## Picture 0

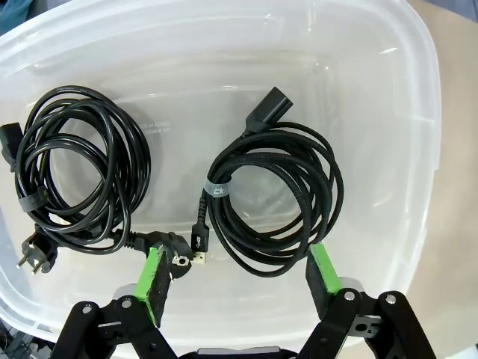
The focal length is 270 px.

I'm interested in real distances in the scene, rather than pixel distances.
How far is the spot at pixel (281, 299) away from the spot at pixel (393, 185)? ~19.3 centimeters
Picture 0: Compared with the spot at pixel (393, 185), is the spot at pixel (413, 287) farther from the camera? Yes.
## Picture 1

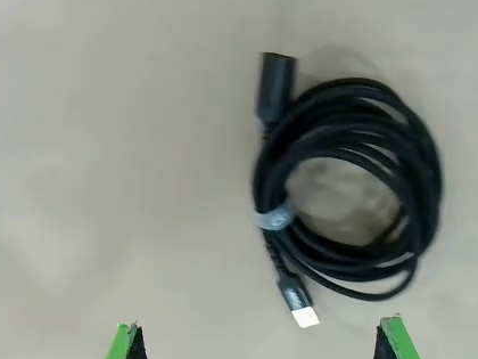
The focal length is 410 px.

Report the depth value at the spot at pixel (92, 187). It's about 23.7 centimeters away.
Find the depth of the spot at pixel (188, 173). About 23.1 centimeters.
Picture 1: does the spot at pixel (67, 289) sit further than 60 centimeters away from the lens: No.
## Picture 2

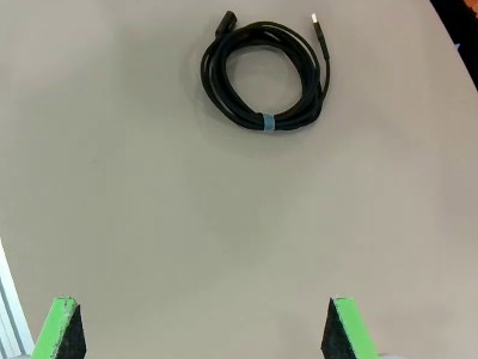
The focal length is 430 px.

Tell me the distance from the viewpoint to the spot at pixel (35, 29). About 45.1 centimeters from the camera.
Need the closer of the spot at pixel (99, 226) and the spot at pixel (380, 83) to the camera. The spot at pixel (99, 226) is closest.
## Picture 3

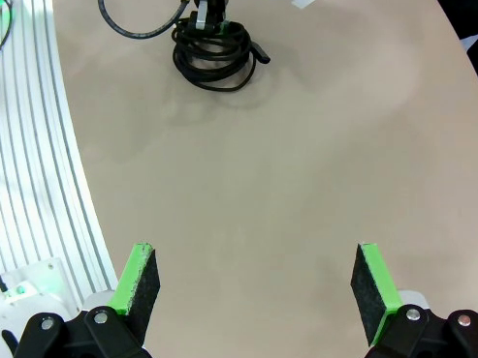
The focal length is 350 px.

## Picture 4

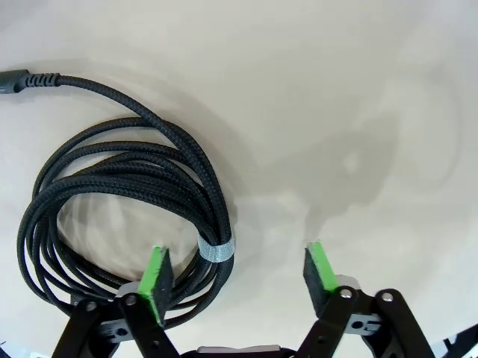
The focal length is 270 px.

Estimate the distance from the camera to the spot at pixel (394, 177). The depth is 14.2 centimeters.
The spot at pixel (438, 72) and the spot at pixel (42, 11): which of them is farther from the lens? The spot at pixel (438, 72) is the more distant one.
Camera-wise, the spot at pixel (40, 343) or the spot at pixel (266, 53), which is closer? It looks like the spot at pixel (266, 53) is nearer.
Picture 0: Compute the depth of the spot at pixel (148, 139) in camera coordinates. Roughly 21.3 centimeters.
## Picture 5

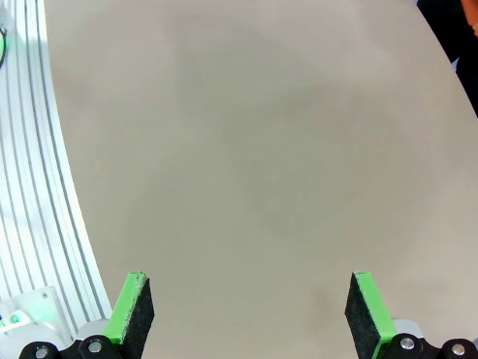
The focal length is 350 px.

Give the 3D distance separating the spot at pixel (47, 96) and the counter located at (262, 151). Roughly 45.6 centimeters.
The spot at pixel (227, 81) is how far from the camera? Estimated at 46.6 centimeters.
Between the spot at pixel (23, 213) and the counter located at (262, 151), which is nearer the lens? Going with the counter located at (262, 151).
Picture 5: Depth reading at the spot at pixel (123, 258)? Estimated at 41.9 centimeters.
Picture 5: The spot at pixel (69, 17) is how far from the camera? Roughly 48.7 centimeters.
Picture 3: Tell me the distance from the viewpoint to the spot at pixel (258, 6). Around 46.2 centimeters.
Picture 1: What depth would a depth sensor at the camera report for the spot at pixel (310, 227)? The depth is 23.3 centimeters.
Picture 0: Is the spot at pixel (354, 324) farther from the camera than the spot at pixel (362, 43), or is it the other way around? My answer is the spot at pixel (362, 43).
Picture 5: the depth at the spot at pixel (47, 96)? It's roughly 61.4 centimeters from the lens.
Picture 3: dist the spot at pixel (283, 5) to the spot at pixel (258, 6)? Best guess: 3.6 centimeters.
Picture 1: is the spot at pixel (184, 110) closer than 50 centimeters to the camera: Yes.
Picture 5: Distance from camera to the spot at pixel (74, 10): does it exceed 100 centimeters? No.
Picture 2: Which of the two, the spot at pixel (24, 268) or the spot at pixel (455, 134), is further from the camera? That would be the spot at pixel (455, 134).
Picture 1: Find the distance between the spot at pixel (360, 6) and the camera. About 20.4 centimeters.
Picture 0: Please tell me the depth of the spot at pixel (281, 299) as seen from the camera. Maybe 28.3 centimeters.
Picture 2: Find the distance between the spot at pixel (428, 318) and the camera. It's 44.3 centimeters away.
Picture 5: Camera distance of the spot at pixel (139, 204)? 43.2 centimeters, roughly.
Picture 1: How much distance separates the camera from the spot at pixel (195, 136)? Maybe 22.6 centimeters.
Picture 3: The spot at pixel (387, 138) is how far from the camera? Its depth is about 44.1 centimeters.
